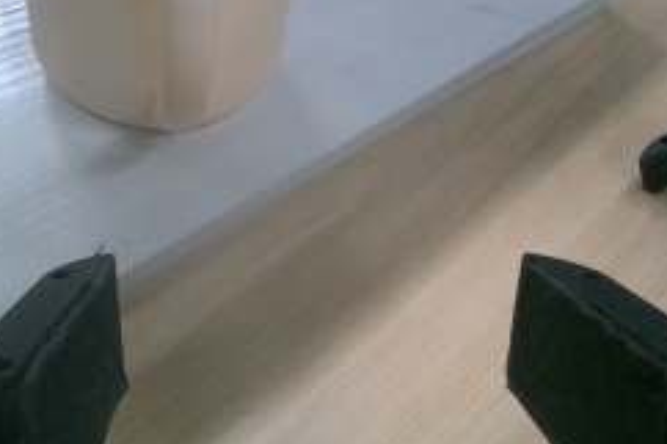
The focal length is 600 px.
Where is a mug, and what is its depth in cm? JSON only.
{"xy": [177, 48], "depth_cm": 14.2}
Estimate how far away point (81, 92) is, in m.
0.187
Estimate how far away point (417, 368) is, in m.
0.184
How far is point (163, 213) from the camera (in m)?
0.182
